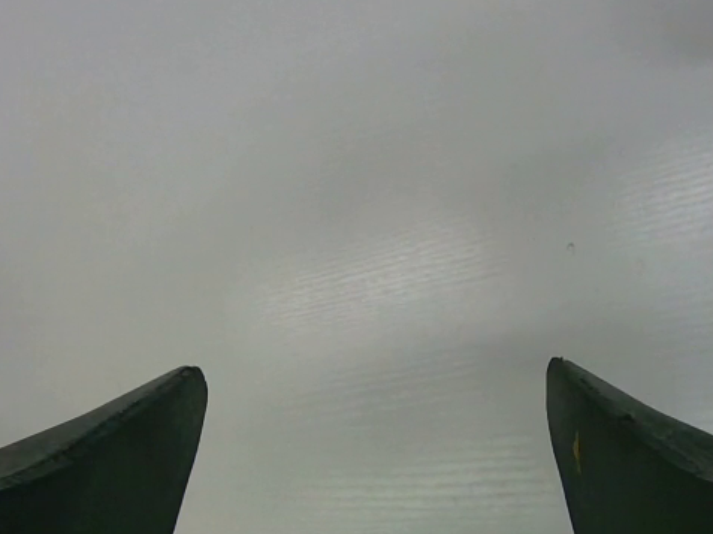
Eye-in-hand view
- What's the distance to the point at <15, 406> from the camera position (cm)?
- 39.7 centimetres
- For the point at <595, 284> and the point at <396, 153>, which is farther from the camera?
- the point at <396, 153>
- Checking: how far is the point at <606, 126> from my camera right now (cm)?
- 25.2 centimetres
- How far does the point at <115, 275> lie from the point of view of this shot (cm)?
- 36.4 centimetres
